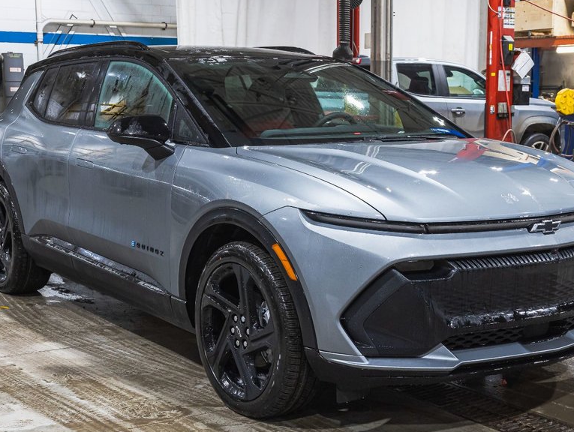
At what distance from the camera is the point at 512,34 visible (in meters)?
9.79

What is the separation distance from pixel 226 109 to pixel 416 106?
1.19m

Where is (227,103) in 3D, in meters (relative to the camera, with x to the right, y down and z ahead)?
(-0.26, -0.50, 3.88)

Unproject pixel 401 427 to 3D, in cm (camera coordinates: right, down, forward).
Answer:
(44, 81, 332)

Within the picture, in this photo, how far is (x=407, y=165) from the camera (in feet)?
10.9

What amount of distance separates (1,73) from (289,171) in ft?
47.8

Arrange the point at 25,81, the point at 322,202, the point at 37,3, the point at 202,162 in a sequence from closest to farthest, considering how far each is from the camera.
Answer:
1. the point at 322,202
2. the point at 202,162
3. the point at 25,81
4. the point at 37,3

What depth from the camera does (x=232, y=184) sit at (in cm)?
337

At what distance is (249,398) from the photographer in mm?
3335

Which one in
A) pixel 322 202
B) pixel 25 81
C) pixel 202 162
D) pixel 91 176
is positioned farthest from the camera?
pixel 25 81

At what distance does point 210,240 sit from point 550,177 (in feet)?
4.52

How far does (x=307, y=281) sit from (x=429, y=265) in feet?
1.40

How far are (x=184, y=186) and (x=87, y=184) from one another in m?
0.92

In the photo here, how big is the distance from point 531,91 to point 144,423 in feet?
47.4

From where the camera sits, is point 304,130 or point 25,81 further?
point 25,81

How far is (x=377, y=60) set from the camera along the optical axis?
30.8 ft

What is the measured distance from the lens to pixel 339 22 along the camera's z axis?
896 cm

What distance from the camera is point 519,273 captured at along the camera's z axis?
2980 millimetres

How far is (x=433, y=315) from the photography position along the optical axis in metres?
2.88

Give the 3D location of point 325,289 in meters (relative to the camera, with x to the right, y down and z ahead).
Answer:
(0.13, 0.25, 2.95)

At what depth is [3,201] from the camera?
5.34 meters

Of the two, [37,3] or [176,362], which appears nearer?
[176,362]

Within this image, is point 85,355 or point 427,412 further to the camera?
point 85,355
